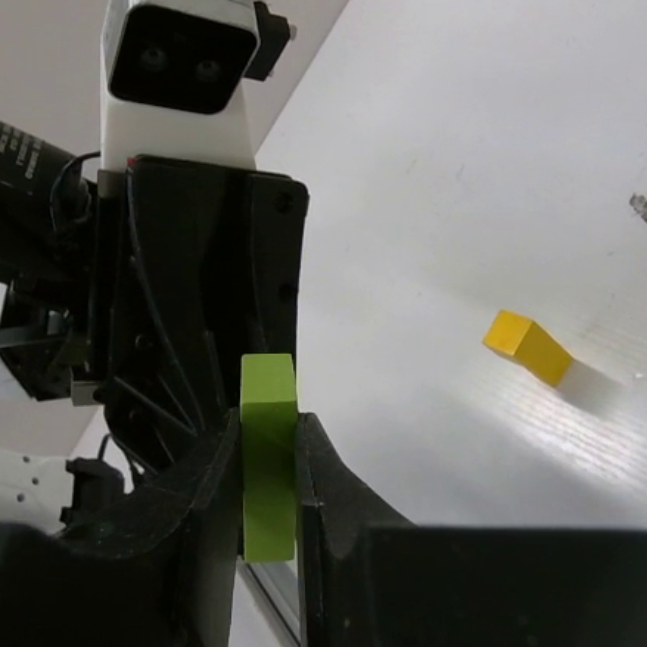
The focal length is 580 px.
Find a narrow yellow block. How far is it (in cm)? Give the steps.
Pixel: (513, 335)
Endpoints: (520, 362), (542, 327)
Size in pixels = √((542 − 520)² + (362 − 327)²) = 41 px
Actual size ≈ 2.5 cm
Depth = focal length × actual size / size in pixels = 580 × 2.5 / 41 = 35.4 cm
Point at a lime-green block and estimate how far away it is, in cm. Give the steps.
Pixel: (268, 379)
Endpoints: (268, 354), (268, 560)
Size in pixels = 560 − 354 = 206 px
Actual size ≈ 5.3 cm
Depth = focal length × actual size / size in pixels = 580 × 5.3 / 206 = 14.9 cm
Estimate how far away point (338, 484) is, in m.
0.095
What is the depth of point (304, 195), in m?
0.209
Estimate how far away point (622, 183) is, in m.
0.415
